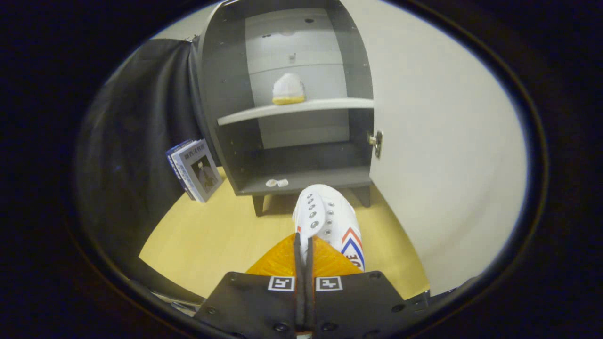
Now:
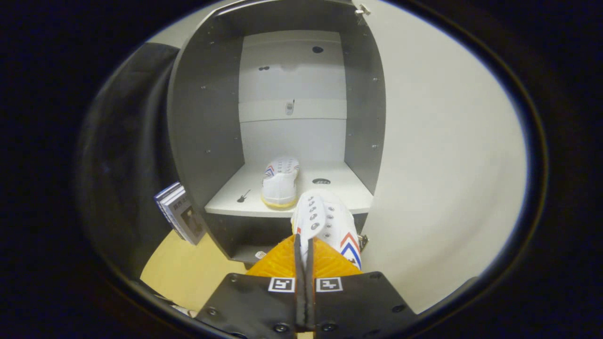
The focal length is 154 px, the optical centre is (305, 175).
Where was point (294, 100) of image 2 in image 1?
[295, 53]
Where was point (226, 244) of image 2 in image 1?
[236, 170]
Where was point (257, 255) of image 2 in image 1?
[268, 184]
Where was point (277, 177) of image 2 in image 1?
[286, 79]
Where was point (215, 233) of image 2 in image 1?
[226, 152]
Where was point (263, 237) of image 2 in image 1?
[274, 168]
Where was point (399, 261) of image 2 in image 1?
[414, 130]
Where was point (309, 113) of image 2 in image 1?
[309, 61]
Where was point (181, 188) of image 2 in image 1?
[193, 143]
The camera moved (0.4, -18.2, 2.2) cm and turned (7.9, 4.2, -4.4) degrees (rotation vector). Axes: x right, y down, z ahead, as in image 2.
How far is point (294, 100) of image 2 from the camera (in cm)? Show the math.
In image 1: (295, 53)
Lens distortion: too large to triangulate
Depth ≈ 42.0 cm
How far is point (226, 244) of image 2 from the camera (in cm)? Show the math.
In image 1: (236, 170)
Lens distortion: too large to triangulate
Depth ≈ 32.2 cm
